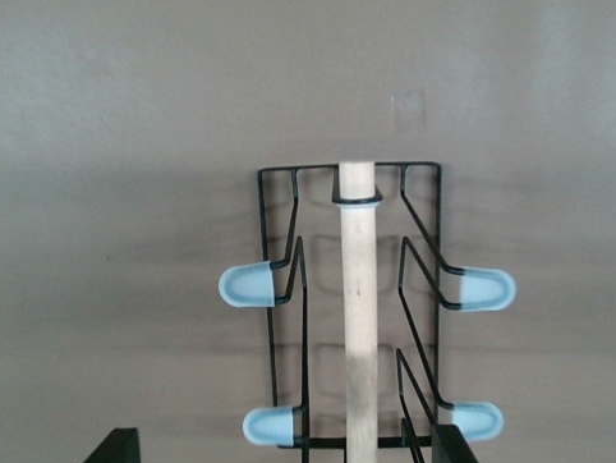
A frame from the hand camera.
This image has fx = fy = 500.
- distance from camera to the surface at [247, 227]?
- 37.7 centimeters.
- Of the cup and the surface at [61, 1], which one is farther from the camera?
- Not in the image.
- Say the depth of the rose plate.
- Can't see any rose plate.
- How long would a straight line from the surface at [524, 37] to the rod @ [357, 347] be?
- 26.0 centimeters.
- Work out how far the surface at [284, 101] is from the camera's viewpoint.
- 35.7 centimeters.
